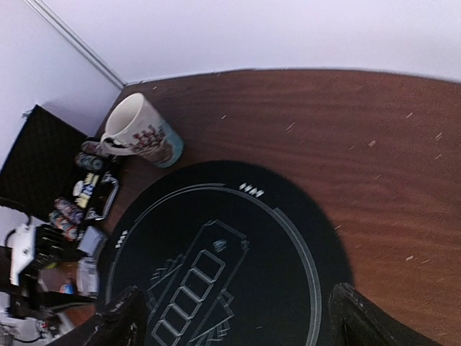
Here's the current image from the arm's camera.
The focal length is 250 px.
how far the mug at (137, 130) from gripper fingers
~35.3 cm
